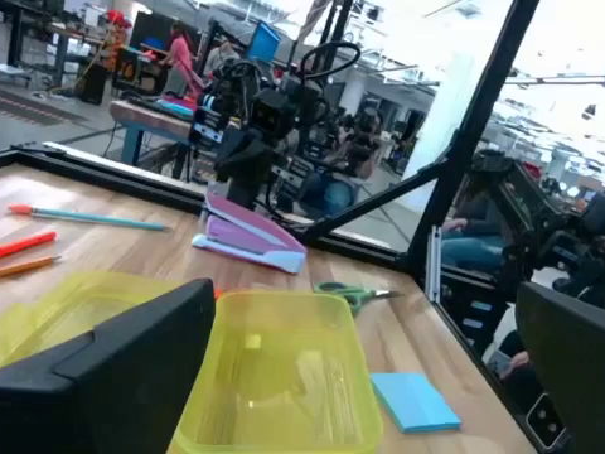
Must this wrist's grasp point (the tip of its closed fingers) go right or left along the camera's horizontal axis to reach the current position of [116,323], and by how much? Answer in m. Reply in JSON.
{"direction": "left", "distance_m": 0.054}

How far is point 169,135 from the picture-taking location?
1.71 m

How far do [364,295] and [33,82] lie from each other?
20.902 feet

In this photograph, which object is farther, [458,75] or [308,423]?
[458,75]

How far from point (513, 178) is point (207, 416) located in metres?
0.83

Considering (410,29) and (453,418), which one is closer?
(453,418)

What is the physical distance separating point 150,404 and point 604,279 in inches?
31.93

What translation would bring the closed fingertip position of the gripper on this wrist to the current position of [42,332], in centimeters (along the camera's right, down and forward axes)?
(-24.0, 7.0, 25.5)

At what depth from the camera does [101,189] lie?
2.339 feet

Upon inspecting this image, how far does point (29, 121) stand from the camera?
4190mm

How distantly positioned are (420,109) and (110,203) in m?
4.29

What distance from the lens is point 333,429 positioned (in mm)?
349

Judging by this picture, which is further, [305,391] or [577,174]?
[577,174]

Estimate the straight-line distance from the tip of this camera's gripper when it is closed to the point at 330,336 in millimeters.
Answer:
360

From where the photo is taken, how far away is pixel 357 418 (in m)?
0.34

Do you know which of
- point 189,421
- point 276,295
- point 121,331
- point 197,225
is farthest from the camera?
point 197,225

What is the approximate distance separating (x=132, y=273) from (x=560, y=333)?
0.49 m

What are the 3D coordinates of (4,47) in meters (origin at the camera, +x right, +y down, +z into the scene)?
(-3.622, -2.193, 5.283)

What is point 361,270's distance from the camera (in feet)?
2.44

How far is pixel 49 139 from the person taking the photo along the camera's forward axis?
3.88 m

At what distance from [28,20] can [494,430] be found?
20.162ft

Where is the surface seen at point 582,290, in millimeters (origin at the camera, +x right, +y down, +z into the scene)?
(501, 114, 684)

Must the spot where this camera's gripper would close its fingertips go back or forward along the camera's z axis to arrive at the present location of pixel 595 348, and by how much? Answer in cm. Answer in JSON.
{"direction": "back", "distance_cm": 3.4}

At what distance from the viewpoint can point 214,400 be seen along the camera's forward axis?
0.34 m

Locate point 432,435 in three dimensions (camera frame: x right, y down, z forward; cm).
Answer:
(12.6, 20.1, 37.9)

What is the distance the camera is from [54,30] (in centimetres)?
489.0

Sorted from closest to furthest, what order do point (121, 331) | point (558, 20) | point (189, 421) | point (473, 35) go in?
point (121, 331), point (189, 421), point (558, 20), point (473, 35)
